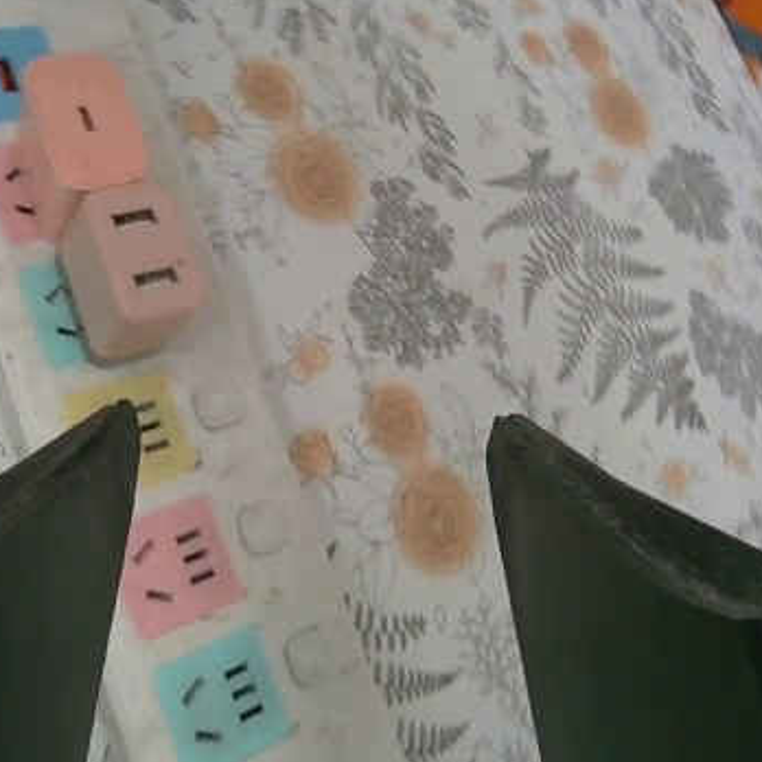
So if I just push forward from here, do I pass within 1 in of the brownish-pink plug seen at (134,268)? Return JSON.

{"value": false}

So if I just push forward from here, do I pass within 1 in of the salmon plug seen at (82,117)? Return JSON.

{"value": false}

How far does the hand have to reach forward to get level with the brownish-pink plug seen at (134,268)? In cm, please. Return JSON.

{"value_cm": 7.9}

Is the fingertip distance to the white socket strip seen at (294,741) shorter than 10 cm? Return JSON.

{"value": false}

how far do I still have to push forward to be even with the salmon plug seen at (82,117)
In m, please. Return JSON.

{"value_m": 0.119}

